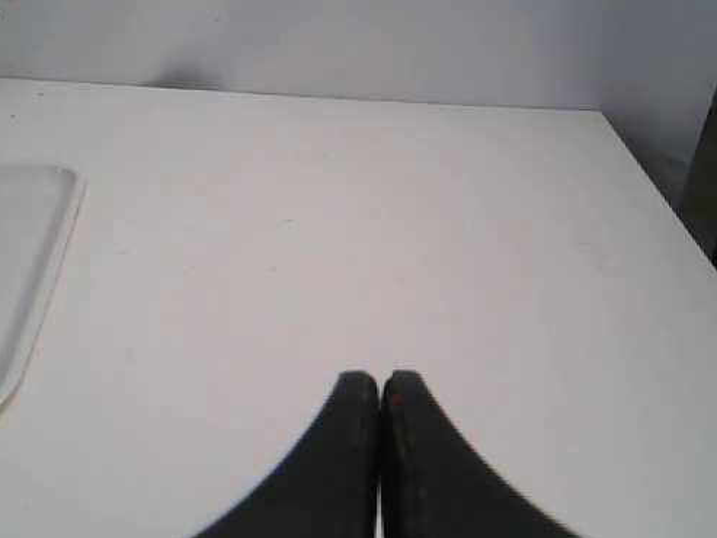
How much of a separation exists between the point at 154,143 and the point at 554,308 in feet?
1.128

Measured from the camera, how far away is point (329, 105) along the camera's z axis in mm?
656

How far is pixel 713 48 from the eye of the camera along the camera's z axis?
0.627 metres

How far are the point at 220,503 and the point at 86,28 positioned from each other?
51.7cm

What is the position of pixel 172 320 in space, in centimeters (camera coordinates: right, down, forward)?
(-10.0, 2.8, 38.8)

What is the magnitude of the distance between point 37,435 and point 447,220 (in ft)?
0.936

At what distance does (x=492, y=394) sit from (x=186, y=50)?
1.519 feet

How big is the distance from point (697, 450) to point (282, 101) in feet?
1.537

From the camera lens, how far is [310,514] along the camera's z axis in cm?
7.4

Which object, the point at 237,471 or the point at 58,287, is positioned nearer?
the point at 237,471

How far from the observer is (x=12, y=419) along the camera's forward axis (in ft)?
1.068

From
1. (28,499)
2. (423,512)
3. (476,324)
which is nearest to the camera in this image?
(423,512)

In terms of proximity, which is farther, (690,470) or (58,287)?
(58,287)

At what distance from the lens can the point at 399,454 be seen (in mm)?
91

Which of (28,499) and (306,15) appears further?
(306,15)

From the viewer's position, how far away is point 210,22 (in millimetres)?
642

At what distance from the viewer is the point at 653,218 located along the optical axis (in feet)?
1.665

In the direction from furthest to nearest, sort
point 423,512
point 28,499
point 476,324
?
point 476,324 → point 28,499 → point 423,512

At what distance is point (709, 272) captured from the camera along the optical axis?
45.4 cm

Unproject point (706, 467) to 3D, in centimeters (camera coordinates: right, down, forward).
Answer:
(15.3, 8.7, 31.7)

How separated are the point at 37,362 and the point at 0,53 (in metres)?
0.440

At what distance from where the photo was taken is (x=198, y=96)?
2.170 feet

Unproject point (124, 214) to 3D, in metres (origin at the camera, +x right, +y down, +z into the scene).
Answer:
(-0.155, -0.036, 0.479)
